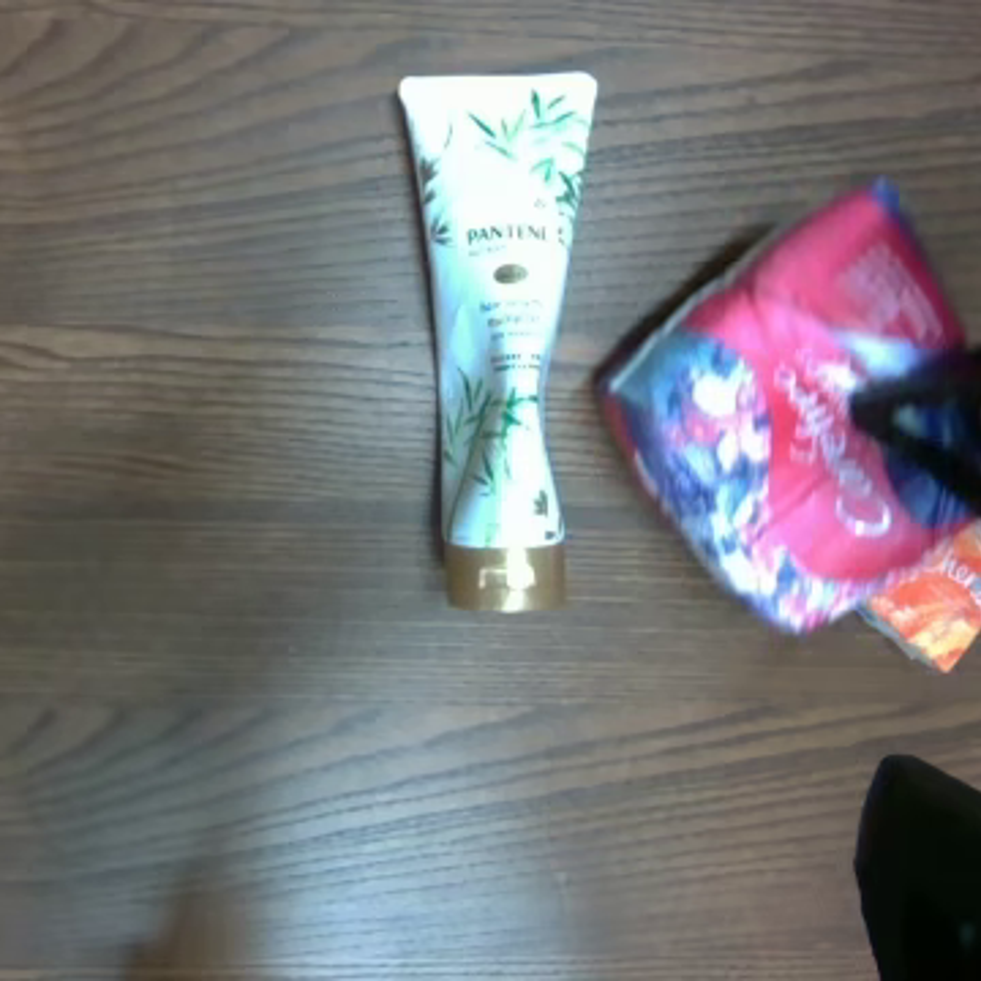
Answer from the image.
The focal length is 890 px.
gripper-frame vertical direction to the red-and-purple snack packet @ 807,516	Down.
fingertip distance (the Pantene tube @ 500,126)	30.9cm.
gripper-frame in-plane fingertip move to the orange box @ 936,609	Right by 22.9cm and down by 12.9cm.
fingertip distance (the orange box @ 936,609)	35.1cm.
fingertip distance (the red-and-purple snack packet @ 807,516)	28.4cm.
